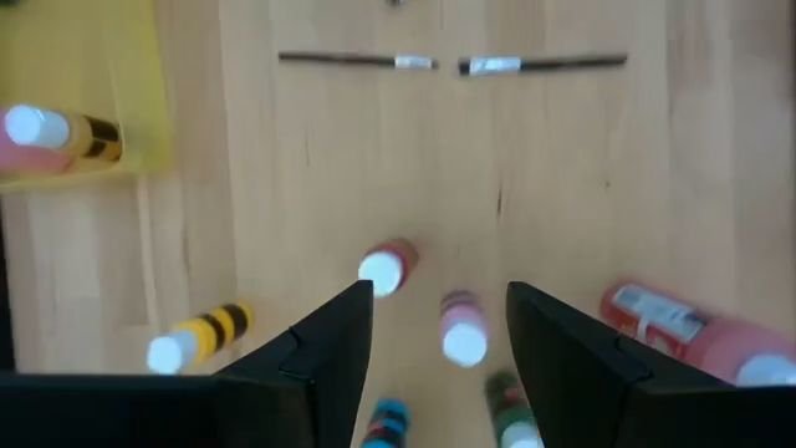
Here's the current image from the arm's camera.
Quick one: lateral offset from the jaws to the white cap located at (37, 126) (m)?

To line the gripper up with the white cap located at (37, 126), it needs to move 0.261 metres left.

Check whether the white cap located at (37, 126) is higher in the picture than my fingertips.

Yes.

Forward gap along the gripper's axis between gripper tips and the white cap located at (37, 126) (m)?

The fingertips would draw even with the white cap located at (37, 126) after a forward move of 0.184 metres.

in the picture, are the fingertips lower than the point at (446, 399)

No.

